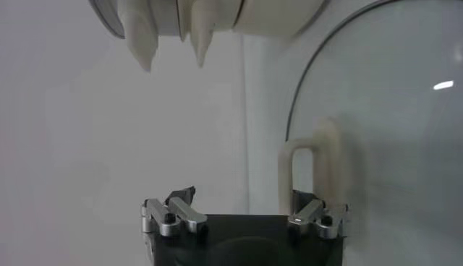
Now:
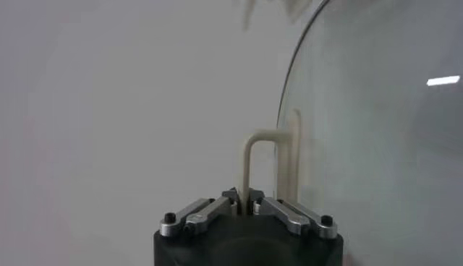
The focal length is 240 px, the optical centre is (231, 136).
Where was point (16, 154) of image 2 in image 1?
out of view
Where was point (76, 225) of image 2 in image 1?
out of view
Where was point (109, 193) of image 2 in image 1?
out of view
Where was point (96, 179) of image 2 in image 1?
out of view
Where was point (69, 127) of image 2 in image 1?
out of view
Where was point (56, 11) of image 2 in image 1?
out of view
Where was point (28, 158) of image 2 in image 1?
out of view
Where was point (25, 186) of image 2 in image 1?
out of view
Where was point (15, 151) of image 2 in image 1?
out of view
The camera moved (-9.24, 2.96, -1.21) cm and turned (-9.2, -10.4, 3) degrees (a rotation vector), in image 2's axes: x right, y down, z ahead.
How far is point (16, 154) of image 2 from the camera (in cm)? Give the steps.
Same point in image 1: out of view, so can't triangulate
Depth ≈ 57.2 cm
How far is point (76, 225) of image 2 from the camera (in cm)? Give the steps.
Same point in image 1: out of view, so can't triangulate
Depth ≈ 56.0 cm
